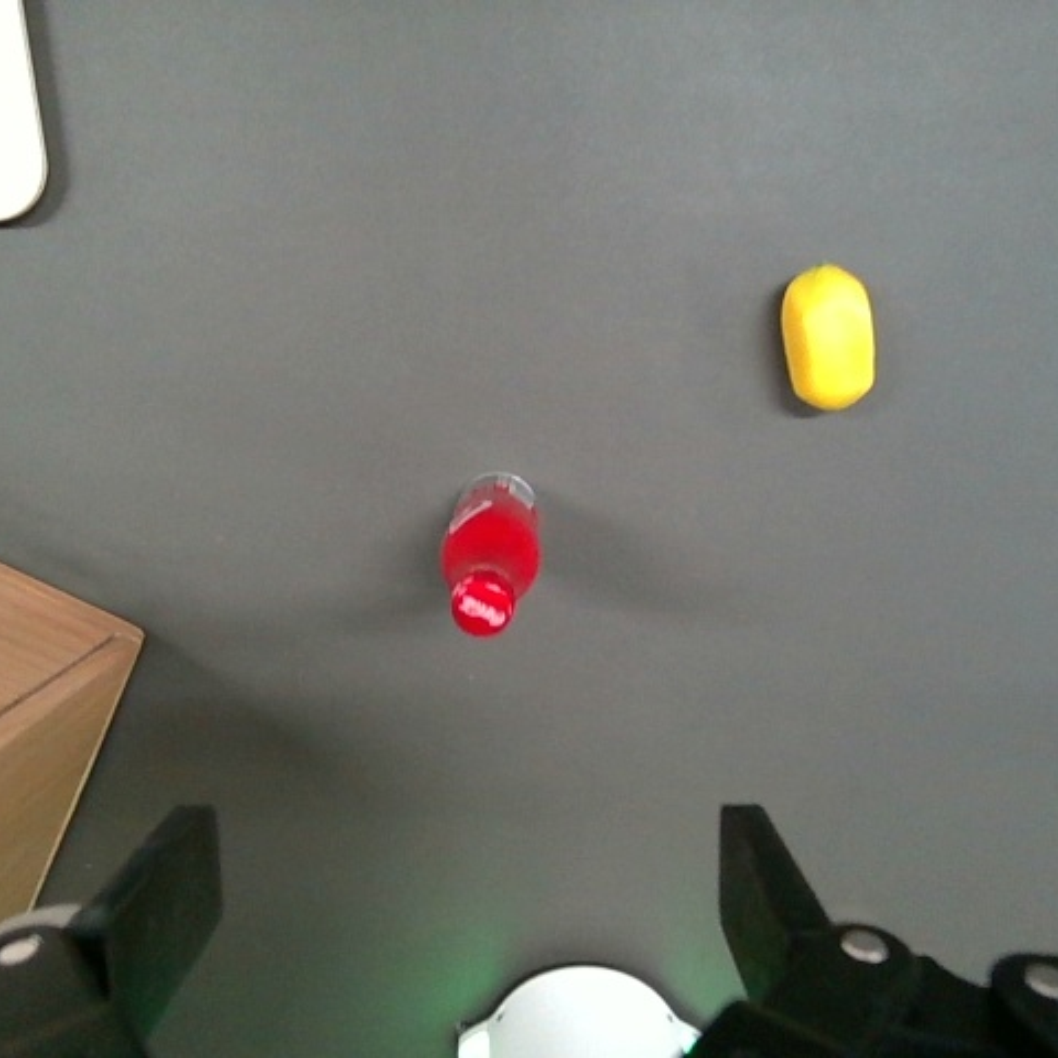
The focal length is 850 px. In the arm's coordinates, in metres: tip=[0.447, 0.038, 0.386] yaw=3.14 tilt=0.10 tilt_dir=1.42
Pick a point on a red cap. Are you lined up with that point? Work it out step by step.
Red cap: pixel (481, 598)
Spot straight below the gripper: (506, 497)
Offset right in the image: about -0.008 m
Offset up in the image: about -0.024 m
Image right, in the arm's axes = (cos(yaw), sin(yaw)) = (cos(3.14), sin(3.14)) = (-1.000, 0.002)
Image up, in the arm's axes = (-sin(yaw), cos(yaw)) = (-0.002, -1.000)
Move = offset right * image right + offset up * image up = -0.008 * (-1.000, 0.002) + (-0.024) * (-0.002, -1.000) = (0.008, 0.024) m
New position = tip + move = (0.447, 0.038) + (0.008, 0.024) = (0.455, 0.062) m
Length of the move = sqrt(0.008^2 + 0.024^2) = 0.025 m
Lined up (within 0.02 m)? 0.025 >= 0.02, so no
